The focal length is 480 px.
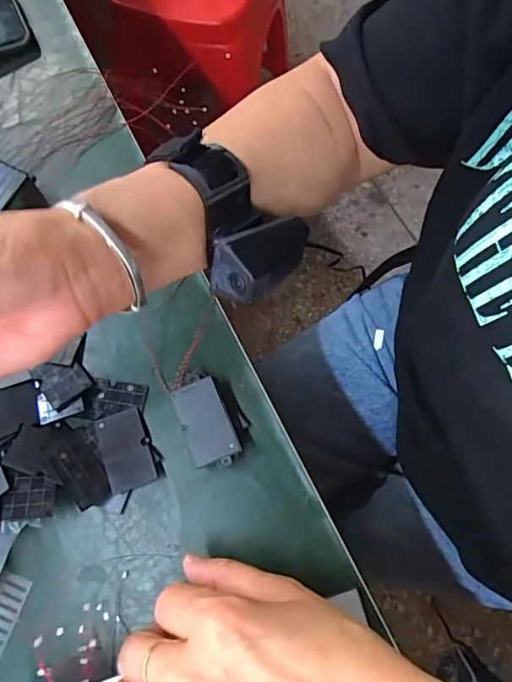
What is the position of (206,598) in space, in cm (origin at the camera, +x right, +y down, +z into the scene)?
(-2.1, 11.2, 20.8)

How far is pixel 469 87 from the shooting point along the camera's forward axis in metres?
0.246

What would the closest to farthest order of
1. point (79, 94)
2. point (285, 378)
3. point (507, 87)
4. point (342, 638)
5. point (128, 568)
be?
1. point (342, 638)
2. point (507, 87)
3. point (128, 568)
4. point (79, 94)
5. point (285, 378)

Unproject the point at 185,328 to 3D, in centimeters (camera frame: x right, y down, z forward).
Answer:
(-4.8, -0.8, 33.0)

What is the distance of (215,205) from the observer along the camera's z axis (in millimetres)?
261

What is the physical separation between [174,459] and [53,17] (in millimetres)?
386

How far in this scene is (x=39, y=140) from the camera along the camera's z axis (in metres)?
0.378

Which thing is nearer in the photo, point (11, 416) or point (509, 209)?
point (509, 209)

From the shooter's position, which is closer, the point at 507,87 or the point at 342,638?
the point at 342,638

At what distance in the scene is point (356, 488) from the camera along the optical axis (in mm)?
481

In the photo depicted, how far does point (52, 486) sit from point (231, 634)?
0.150 meters

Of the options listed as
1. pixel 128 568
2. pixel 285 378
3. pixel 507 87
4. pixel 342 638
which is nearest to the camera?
pixel 342 638

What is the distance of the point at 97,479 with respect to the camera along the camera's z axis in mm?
293

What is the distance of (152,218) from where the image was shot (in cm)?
24.0

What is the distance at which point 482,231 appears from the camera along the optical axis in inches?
9.95

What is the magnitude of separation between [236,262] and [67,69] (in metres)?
0.269

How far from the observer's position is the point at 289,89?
31.1 cm

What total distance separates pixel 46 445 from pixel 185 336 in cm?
11.1

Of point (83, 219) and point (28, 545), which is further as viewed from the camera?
point (28, 545)

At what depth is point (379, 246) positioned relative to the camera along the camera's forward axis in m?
1.146

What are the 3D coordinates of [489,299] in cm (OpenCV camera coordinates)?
(12.6, -2.3, 26.0)

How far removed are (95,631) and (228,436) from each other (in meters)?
0.133
